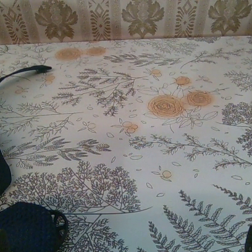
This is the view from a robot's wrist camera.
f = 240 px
Q: Tell me the gap between the fingertips and the padded backpack strap seen at (x=26, y=237). Measure in centimeters. Answer in JSON.
A: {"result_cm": 8.5}
Q: Looking at the gripper, is the floral table cloth seen at (x=190, y=154) off to its left or its right? Answer in JSON.
A: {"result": "right"}
Q: Could you estimate how far the floral table cloth seen at (x=190, y=154) is from the camera? Measure in centimeters. Answer in JSON.
A: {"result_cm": 22.2}
